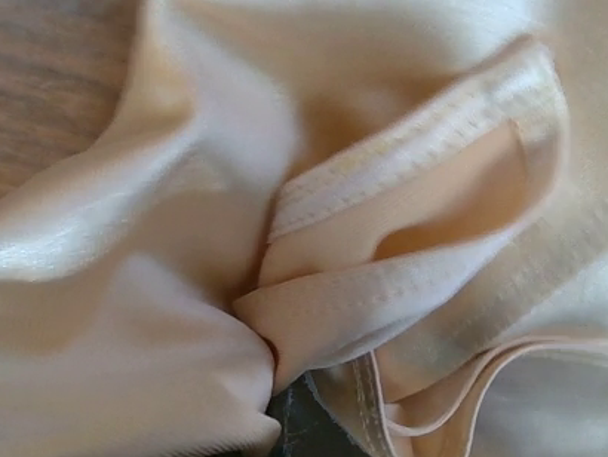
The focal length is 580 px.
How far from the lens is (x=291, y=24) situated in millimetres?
92

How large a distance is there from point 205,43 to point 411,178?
43mm

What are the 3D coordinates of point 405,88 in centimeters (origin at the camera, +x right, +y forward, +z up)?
(1.8, 10.3, 2.5)

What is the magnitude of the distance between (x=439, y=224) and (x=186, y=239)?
0.160 ft

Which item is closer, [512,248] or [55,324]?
[55,324]

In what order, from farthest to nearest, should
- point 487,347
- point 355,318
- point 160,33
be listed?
1. point 487,347
2. point 355,318
3. point 160,33

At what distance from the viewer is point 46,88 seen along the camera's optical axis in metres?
0.10

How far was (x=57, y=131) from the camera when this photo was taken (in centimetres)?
10.4

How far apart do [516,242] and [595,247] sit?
0.02 m

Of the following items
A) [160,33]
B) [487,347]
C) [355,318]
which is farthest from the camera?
[487,347]

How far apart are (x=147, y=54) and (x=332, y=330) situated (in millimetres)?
60

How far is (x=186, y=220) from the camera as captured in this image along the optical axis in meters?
0.11

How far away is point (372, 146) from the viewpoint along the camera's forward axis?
0.10 m

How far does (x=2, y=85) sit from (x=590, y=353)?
15.6 cm

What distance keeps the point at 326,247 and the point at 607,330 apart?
3.52 inches

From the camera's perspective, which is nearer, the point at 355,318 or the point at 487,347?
the point at 355,318

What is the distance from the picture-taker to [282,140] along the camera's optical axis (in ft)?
0.35

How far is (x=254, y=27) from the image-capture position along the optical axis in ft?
0.30

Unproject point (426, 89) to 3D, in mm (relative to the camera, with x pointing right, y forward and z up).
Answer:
(22, 104, 24)

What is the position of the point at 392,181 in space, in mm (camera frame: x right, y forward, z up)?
(16, 106, 8)

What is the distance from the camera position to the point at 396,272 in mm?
109

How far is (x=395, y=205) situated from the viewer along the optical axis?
0.355 feet
